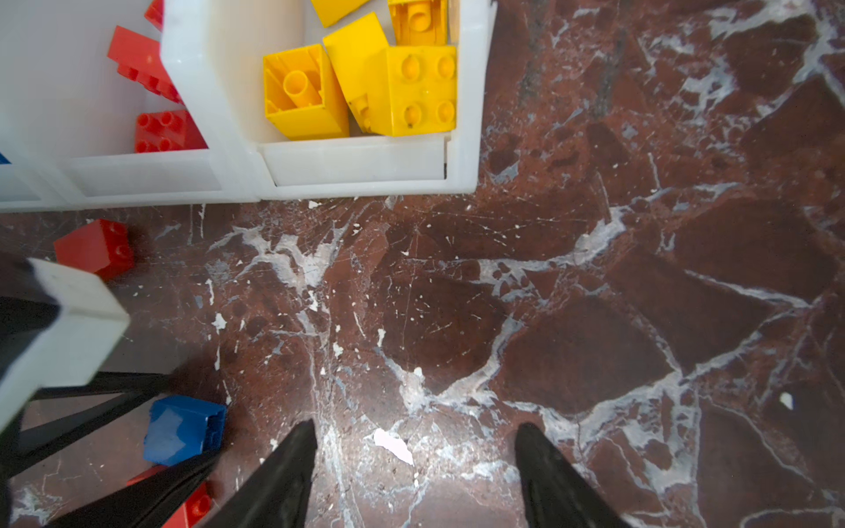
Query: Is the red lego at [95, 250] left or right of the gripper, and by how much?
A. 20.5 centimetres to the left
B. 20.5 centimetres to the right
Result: A
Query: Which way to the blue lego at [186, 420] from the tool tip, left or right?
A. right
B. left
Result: B
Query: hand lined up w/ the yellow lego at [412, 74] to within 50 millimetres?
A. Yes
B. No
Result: B
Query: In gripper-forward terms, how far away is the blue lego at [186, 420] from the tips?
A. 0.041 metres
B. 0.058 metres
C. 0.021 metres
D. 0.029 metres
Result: B
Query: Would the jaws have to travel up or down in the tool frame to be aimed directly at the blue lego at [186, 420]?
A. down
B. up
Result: A
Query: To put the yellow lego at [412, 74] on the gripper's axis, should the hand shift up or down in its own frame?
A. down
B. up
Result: B
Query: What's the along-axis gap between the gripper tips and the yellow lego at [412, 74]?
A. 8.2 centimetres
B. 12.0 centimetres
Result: A
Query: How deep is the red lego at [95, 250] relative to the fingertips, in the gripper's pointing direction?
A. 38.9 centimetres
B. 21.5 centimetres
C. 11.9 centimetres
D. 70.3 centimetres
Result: C
